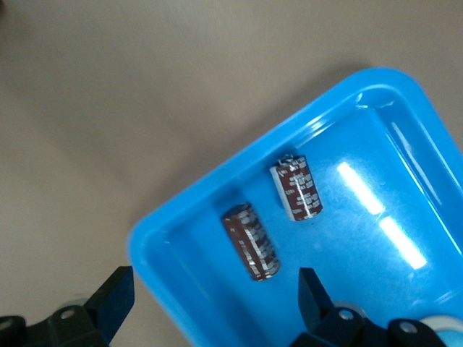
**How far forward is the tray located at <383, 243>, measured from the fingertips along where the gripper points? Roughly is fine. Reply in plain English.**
The along-axis distance from the fingertips to the tray works out to 8 cm.

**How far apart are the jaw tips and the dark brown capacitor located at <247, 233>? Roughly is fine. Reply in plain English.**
Measured from the fingertips, the dark brown capacitor located at <247, 233> is 6 cm away.

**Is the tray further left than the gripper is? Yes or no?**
No

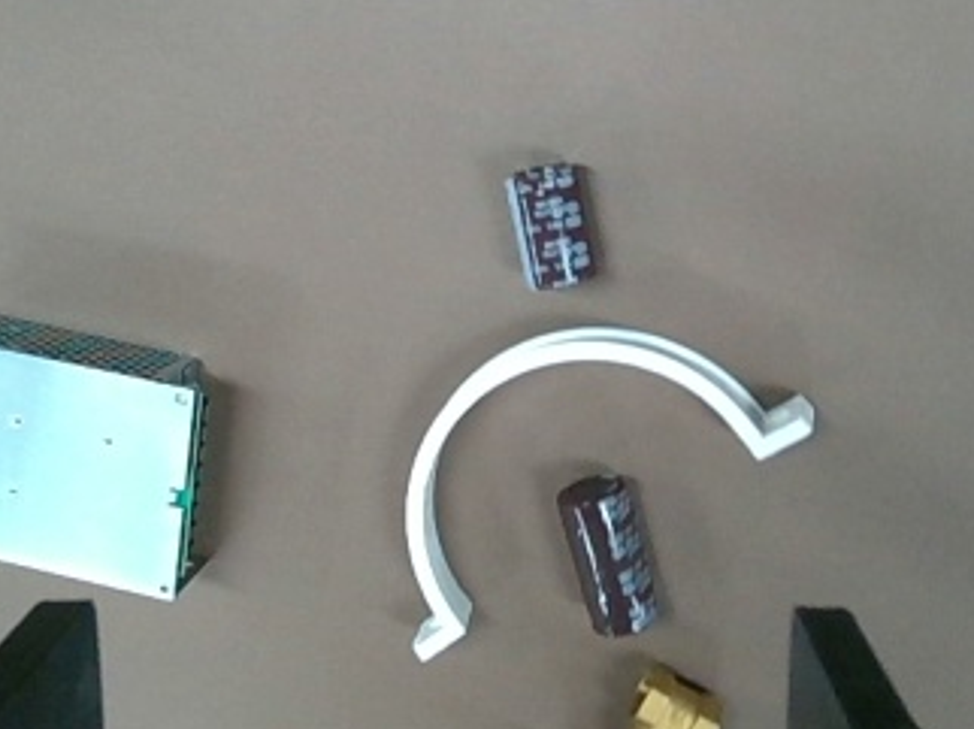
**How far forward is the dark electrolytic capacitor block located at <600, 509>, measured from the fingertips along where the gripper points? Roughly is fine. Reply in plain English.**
The along-axis distance from the fingertips to the dark electrolytic capacitor block located at <600, 509> works out to 31 cm.

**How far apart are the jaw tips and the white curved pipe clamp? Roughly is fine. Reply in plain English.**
Measured from the fingertips, the white curved pipe clamp is 33 cm away.

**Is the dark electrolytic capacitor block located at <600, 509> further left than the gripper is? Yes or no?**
No

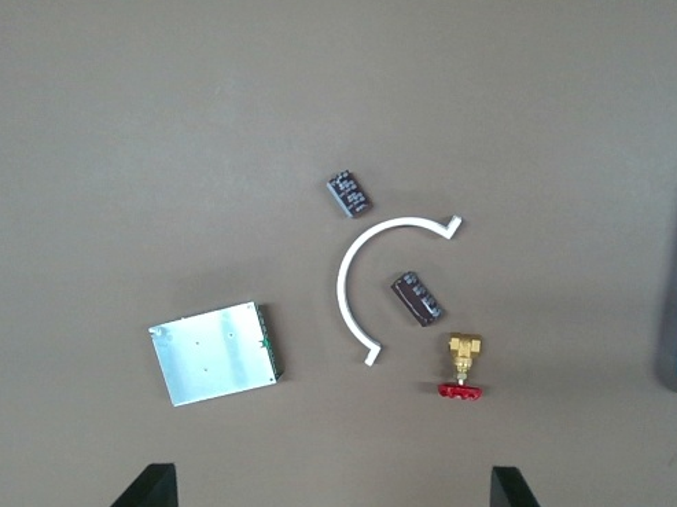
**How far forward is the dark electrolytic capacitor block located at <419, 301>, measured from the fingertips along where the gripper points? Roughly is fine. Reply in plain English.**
The along-axis distance from the fingertips to the dark electrolytic capacitor block located at <419, 301> works out to 44 cm.

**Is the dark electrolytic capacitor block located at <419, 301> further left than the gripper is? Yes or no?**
No

